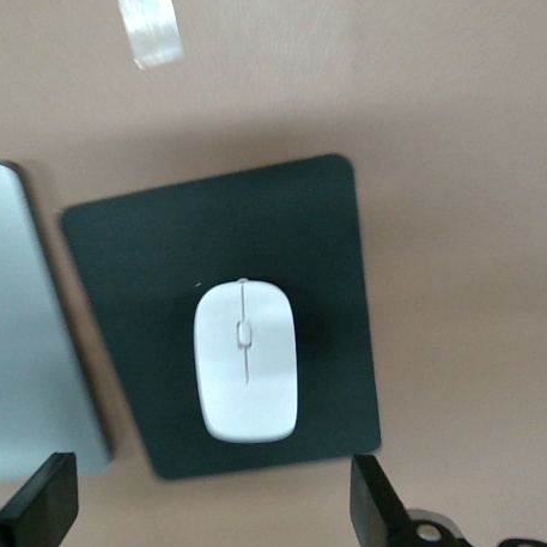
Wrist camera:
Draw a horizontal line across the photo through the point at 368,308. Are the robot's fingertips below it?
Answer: yes
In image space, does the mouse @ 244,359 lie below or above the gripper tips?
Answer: above
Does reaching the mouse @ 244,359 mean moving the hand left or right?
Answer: right
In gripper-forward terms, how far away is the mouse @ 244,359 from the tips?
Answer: 10.9 centimeters
